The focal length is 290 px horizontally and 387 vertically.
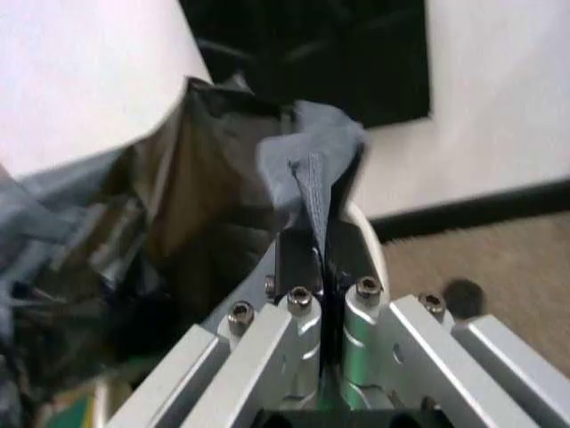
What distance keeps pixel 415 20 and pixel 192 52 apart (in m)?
0.320

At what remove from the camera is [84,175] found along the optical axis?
0.220m

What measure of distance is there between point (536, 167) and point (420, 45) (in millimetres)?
268

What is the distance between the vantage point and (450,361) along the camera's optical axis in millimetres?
63

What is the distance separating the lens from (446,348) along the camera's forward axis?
66 mm

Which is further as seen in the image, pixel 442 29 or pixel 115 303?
pixel 442 29

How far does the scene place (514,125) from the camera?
427mm

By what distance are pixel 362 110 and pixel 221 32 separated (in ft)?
0.724

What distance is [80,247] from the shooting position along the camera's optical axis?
215 mm

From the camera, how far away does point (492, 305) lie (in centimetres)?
44.9

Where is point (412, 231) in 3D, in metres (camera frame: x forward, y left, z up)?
(0.563, -0.255, -0.023)

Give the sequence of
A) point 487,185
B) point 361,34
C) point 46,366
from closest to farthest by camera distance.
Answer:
point 46,366 → point 361,34 → point 487,185

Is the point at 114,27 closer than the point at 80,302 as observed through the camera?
No

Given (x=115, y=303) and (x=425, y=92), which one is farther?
(x=425, y=92)

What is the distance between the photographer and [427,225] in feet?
1.812

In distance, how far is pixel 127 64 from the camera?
18.44 inches

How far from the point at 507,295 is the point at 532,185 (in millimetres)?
149

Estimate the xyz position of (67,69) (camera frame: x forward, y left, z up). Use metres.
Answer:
(0.492, 0.370, 0.187)

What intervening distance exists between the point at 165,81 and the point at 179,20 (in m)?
0.087

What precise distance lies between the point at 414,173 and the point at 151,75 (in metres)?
0.463

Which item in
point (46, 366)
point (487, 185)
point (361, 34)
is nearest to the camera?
point (46, 366)

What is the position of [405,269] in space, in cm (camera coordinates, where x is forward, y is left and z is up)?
(54.0, -23.1, -7.6)

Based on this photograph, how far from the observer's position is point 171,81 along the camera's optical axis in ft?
1.583
